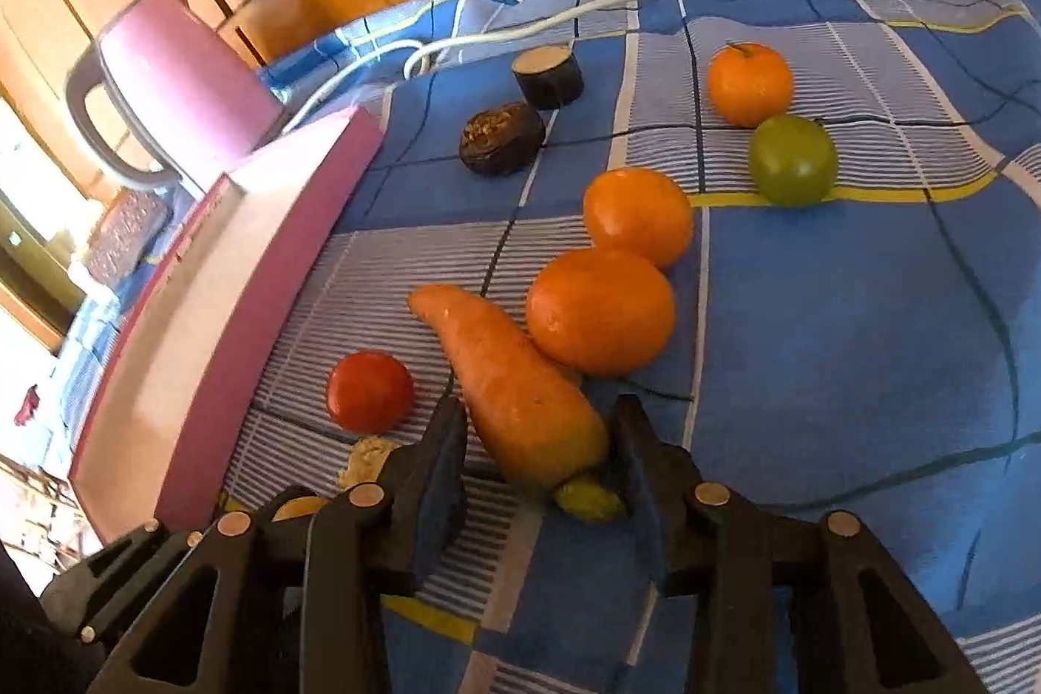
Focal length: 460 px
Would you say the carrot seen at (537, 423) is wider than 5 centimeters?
No
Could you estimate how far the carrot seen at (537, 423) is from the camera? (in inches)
Approximately 4.0 inches
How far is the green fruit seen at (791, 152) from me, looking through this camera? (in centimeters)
Approximately 13.0 centimeters
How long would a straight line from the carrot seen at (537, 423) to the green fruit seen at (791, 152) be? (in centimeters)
Approximately 11.7 centimeters
